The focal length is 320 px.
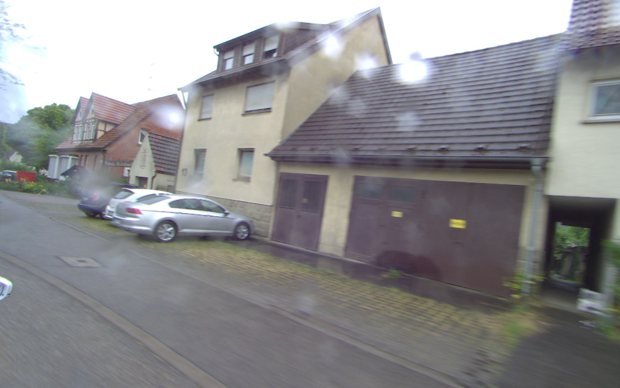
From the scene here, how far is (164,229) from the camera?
31.5 feet

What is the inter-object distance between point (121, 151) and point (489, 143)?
2750 cm

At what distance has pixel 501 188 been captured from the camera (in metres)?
7.63

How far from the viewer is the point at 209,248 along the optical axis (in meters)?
9.51

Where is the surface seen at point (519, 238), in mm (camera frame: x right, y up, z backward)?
(4781, -793, -7316)

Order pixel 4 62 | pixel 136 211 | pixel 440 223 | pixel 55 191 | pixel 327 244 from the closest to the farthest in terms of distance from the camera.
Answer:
pixel 440 223 → pixel 136 211 → pixel 327 244 → pixel 4 62 → pixel 55 191

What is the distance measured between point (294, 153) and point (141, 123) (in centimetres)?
2188

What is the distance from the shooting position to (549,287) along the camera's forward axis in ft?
30.1

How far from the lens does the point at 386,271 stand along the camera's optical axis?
351 inches

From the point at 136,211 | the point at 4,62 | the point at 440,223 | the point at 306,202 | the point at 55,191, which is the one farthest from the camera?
the point at 55,191

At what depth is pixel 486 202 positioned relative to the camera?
7817 millimetres

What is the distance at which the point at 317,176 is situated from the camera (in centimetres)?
1137

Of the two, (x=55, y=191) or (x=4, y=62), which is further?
(x=55, y=191)

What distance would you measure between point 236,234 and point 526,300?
8.67 m

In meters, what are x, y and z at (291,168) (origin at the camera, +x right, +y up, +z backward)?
(-0.78, 1.27, -12.22)

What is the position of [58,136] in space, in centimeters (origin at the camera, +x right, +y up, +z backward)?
(-3215, 804, -4060)

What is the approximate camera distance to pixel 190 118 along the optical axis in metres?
17.4

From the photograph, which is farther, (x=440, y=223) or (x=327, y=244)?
(x=327, y=244)

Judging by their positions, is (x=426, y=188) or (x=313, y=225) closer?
(x=426, y=188)

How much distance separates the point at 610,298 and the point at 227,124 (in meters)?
14.3

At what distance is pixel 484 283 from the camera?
768 cm

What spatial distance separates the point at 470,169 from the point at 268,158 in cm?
766

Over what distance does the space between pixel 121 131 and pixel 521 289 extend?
29927mm
